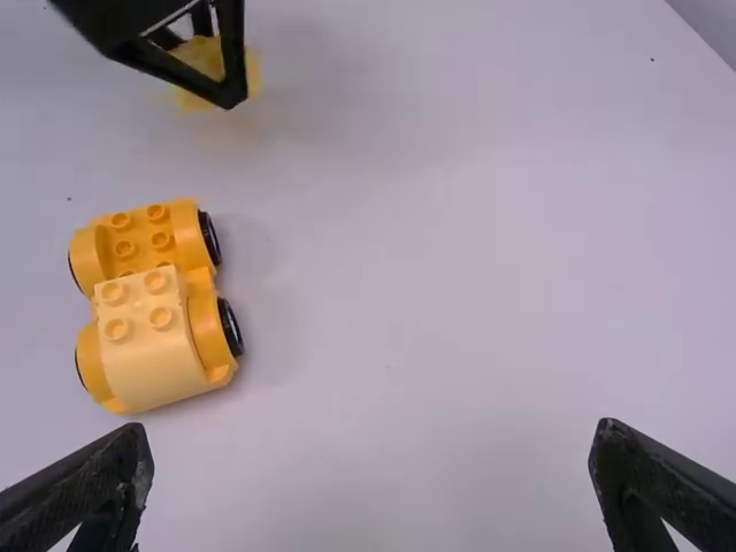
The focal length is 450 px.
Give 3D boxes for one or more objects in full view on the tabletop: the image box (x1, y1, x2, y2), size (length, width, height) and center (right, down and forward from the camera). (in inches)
- yellow toy block vehicle: [69, 200, 244, 414]; [3.7, 2.3, 1.6]; [-3.6, 0.4, 7.7] in

